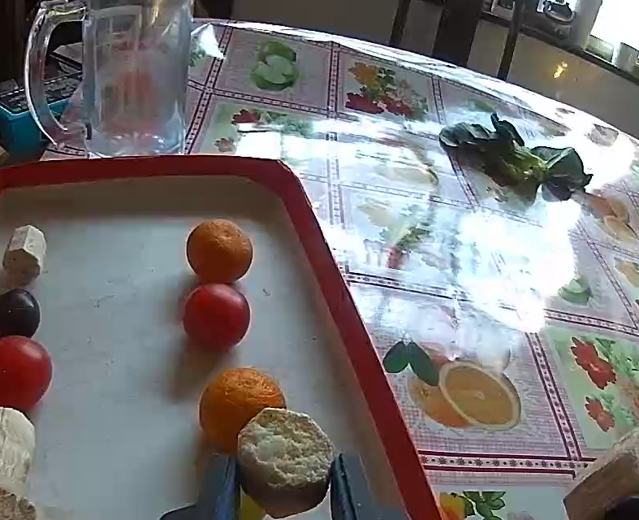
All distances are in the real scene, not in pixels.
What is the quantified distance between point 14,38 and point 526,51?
177.9 cm

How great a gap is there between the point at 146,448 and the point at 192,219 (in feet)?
0.542

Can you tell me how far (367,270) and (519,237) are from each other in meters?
0.161

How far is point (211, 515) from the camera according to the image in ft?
0.285

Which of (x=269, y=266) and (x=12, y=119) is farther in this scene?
(x=12, y=119)

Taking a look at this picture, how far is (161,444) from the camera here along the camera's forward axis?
7.34 inches

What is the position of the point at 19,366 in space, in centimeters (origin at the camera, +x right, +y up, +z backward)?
(-12.1, -3.9, -17.3)

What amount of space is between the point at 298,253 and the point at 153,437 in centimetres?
14.5

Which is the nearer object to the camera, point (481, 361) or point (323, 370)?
point (323, 370)

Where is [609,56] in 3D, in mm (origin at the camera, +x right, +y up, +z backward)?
(1090, 807, -1554)

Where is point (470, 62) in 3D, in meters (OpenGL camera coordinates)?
(0.502, 0.669, -1.526)

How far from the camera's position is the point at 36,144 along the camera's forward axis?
368 millimetres

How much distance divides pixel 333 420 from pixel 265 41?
17.93 inches

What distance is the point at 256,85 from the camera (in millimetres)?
488

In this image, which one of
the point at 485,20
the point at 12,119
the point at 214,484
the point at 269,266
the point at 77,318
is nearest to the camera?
the point at 214,484

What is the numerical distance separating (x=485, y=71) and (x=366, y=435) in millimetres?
1606

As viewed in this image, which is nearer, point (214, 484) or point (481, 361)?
point (214, 484)

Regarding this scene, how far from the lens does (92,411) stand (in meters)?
0.191

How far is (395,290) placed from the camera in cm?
30.3

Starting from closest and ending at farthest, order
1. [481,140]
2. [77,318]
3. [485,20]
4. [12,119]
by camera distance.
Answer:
[77,318] < [12,119] < [481,140] < [485,20]

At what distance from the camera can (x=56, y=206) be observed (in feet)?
0.965

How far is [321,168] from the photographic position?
16.29 inches

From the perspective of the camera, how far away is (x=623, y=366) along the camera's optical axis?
0.964 feet
